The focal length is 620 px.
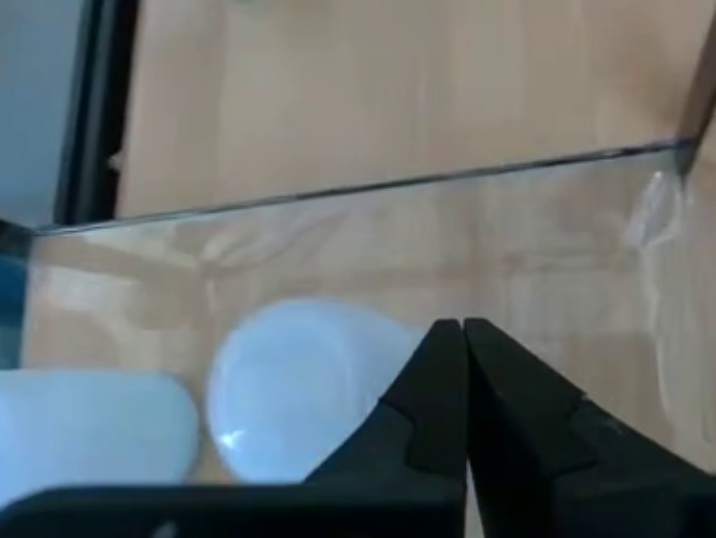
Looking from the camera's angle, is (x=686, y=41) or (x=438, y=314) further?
(x=686, y=41)

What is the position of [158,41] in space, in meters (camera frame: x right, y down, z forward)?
(-0.086, -0.099, 0.274)

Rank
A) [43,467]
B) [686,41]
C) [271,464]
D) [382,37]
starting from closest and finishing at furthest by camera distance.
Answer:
1. [271,464]
2. [43,467]
3. [686,41]
4. [382,37]

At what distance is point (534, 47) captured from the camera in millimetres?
207

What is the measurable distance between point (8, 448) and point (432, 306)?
0.095m

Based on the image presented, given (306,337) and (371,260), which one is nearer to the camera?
(306,337)

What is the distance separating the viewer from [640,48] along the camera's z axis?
19.3 centimetres

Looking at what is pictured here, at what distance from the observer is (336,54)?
23.7cm

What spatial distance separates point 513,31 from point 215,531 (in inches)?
8.26

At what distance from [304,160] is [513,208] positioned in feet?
0.333

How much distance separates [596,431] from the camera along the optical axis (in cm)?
6.6

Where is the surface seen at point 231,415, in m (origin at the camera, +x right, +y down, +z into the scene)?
(-0.022, 0.026, 0.112)

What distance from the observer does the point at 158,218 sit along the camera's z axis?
196 mm

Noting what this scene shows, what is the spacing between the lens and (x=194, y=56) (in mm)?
264

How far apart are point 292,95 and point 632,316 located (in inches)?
6.12

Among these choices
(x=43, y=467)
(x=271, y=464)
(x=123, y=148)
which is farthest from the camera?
(x=123, y=148)

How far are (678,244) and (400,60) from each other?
12.7cm

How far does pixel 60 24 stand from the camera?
0.302 metres

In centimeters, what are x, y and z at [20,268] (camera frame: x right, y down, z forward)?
(-10.9, -0.1, 21.2)

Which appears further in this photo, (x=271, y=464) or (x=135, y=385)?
(x=135, y=385)

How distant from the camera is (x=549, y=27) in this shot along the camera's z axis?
206mm

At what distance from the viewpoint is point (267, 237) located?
180 mm

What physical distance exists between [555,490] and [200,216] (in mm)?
151
